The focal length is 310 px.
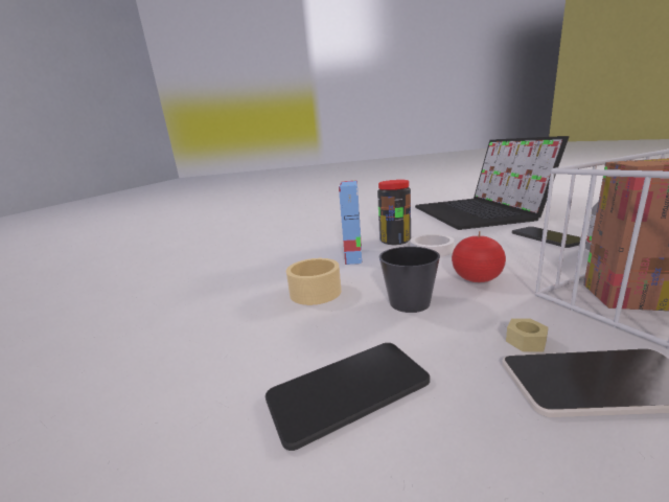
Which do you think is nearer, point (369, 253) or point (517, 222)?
point (369, 253)

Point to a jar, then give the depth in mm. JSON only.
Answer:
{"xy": [394, 211], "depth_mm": 730}

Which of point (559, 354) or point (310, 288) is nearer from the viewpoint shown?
point (559, 354)

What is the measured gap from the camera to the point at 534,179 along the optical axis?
0.868 m

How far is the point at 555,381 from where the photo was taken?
30.1 centimetres

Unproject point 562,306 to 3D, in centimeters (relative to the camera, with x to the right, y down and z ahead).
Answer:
(32.0, 7.8, 43.7)

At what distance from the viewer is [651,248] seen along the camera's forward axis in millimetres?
386

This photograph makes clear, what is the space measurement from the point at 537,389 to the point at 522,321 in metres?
0.102

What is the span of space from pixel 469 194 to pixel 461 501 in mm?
1266

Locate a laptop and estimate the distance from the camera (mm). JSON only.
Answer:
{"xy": [506, 185], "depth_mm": 983}

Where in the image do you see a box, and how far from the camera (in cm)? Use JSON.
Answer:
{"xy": [350, 222], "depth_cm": 63.6}

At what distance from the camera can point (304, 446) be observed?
0.875 feet

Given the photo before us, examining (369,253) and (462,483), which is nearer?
(462,483)

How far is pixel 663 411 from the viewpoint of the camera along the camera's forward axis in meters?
0.265

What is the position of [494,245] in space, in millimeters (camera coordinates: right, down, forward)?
(256, -9, 498)

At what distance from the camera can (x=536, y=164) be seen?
86.6 centimetres

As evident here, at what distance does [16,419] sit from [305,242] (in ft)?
2.037

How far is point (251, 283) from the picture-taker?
0.615 m

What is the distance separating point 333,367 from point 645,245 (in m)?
0.412

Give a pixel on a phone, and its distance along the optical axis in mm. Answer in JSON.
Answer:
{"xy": [342, 393], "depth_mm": 310}

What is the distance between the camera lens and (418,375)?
0.324 meters
